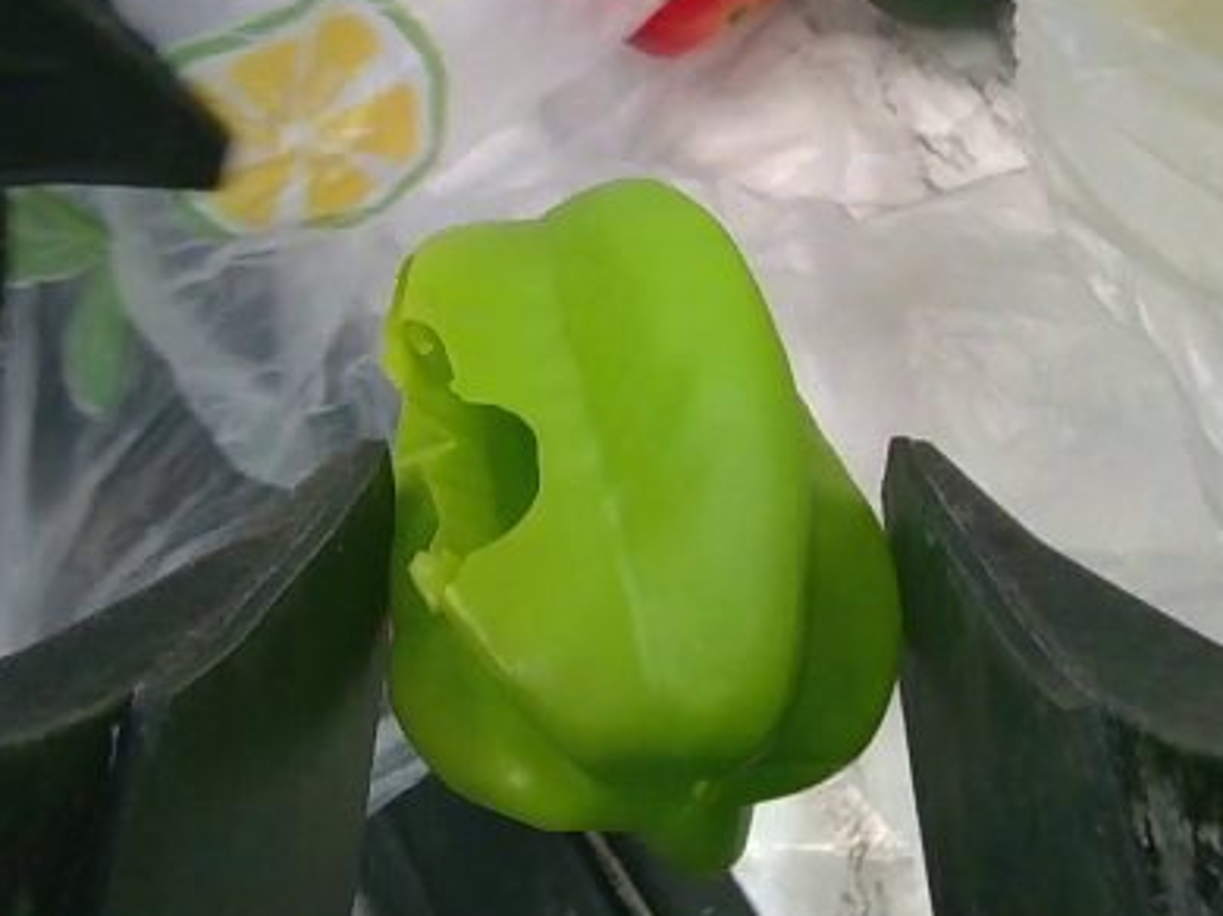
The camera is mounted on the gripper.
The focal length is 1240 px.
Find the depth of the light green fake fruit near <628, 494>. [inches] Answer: 4.7 in
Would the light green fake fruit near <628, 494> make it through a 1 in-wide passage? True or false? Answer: False
